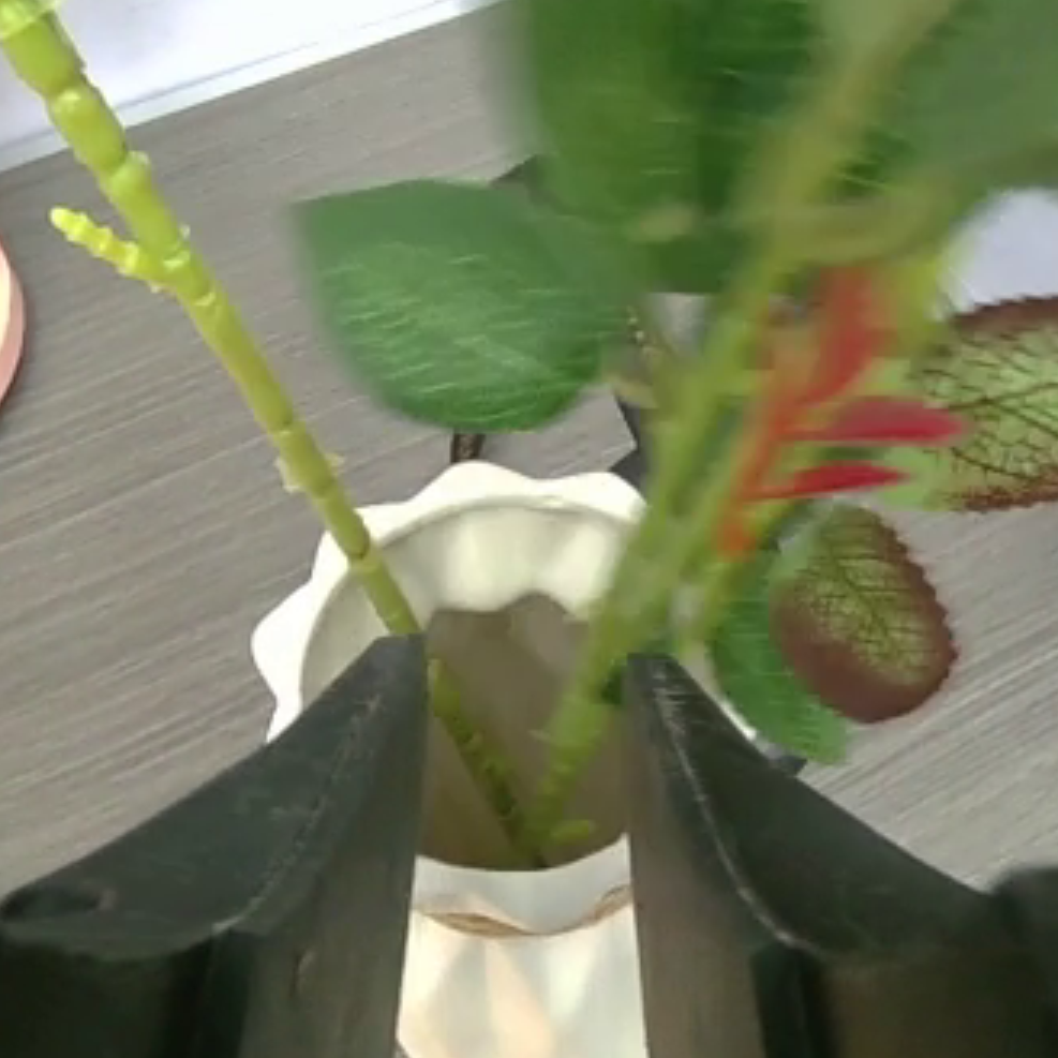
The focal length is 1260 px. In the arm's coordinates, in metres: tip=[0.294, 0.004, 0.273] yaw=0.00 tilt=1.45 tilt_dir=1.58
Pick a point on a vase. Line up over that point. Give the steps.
Vase: at (506, 635)
Spot straight below the gripper: (543, 813)
Error right in the picture: about -0.006 m
Error up in the picture: about 0.027 m
Picture right, in the arm's axes = (cos(yaw), sin(yaw)) = (cos(0.00), sin(0.00)) = (1.000, 0.000)
Picture up, in the arm's axes = (-sin(yaw), cos(yaw)) = (0.000, 1.000)
Move = error right * picture right + error up * picture up = -0.006 * (1.000, 0.000) + 0.027 * (0.000, 1.000) = (-0.006, 0.027) m
Target = tip + move = (0.294, 0.004) + (-0.006, 0.027) = (0.288, 0.031) m
Distance to move = sqrt((-0.006)^2 + 0.027^2) = 0.028 m
Lined up before the move (within 0.02 m)? 0.028 >= 0.02, so no
